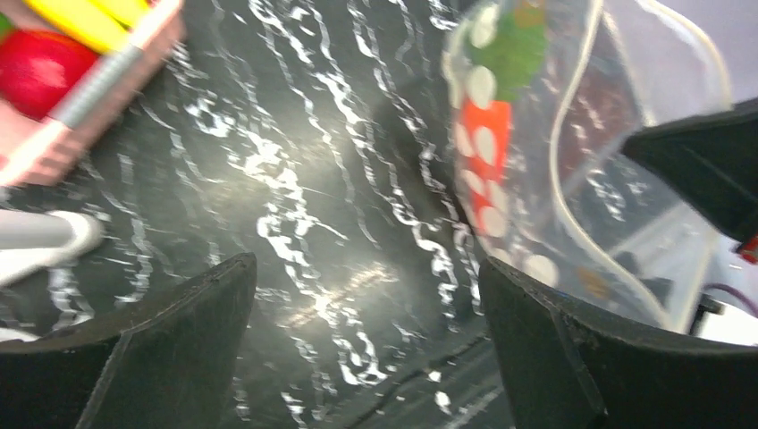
Operator: Say how far the tool tip is from the pink basket at 43,147. Report lengths in metres. Round it. Leave out the unit.
Robot: 0.28
